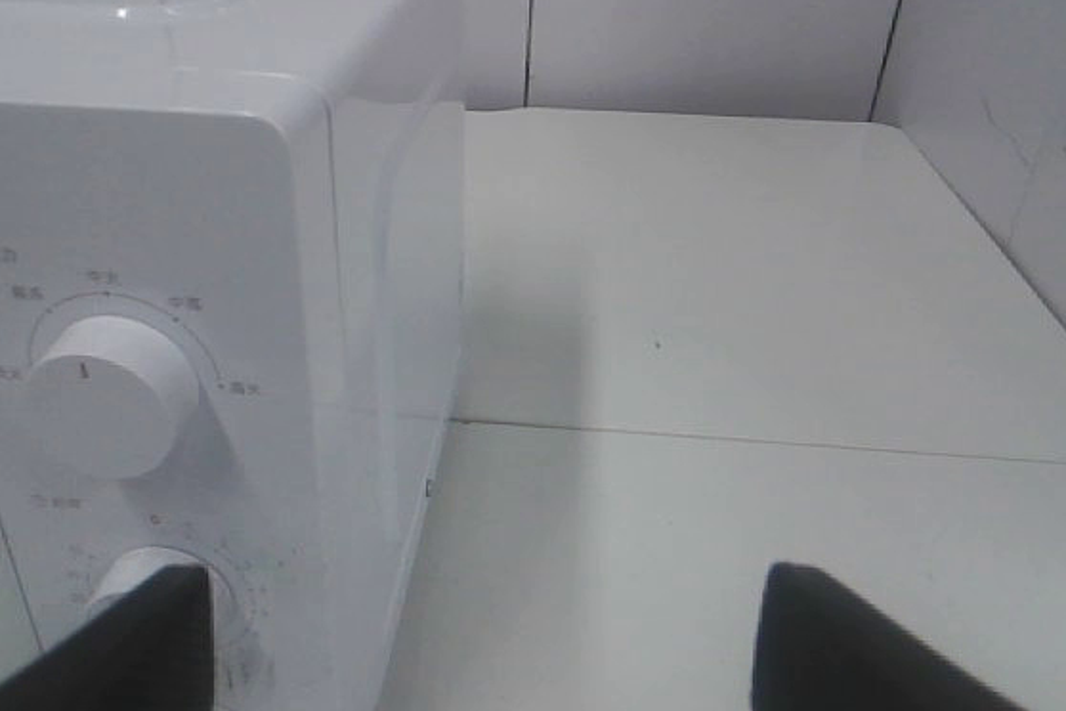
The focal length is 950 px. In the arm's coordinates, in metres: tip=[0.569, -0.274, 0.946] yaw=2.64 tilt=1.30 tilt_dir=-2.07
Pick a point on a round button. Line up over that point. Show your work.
Round button: pixel (113, 390)
Spot straight below the gripper: below the picture
Error right in the picture ≈ -0.085 m
Error up in the picture ≈ 0.101 m
Picture right, in the arm's axes = (cos(yaw), sin(yaw)) = (cos(2.64), sin(2.64)) = (-0.877, 0.481)
Picture up, in the arm's axes = (-sin(yaw), cos(yaw)) = (-0.481, -0.877)
Move = error right · picture right + error up · picture up = -0.085 · (-0.877, 0.481) + 0.101 · (-0.481, -0.877) = (0.026, -0.129) m
Goal = tip + move = (0.569, -0.274) + (0.026, -0.129) = (0.595, -0.403) m
Distance to move = √(0.026² + (-0.129)²) = 0.132 m
Lined up before the move (within 0.02 m)? 0.132 ≥ 0.02, so no
